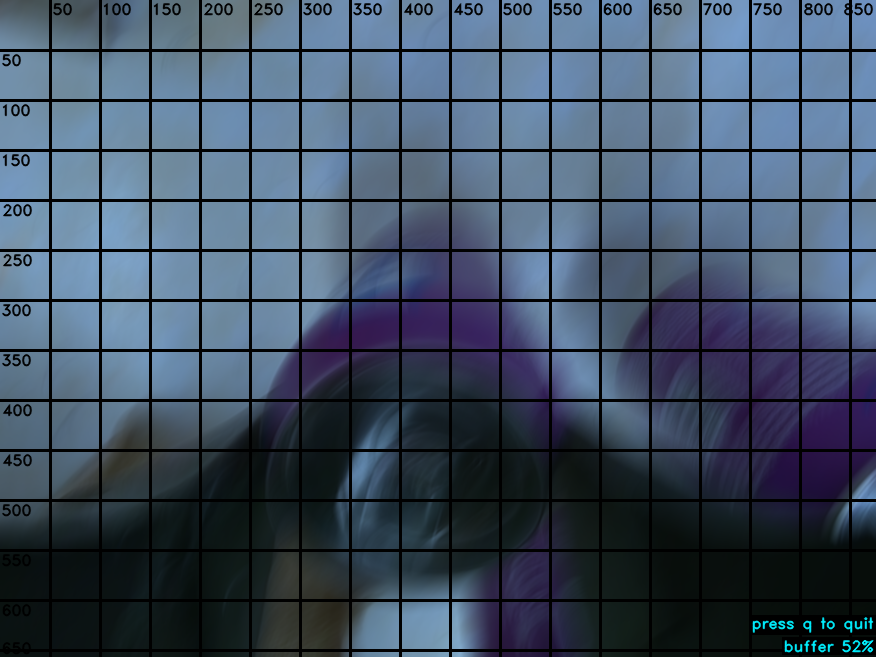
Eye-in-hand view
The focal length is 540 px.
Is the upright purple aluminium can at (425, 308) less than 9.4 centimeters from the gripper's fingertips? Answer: yes
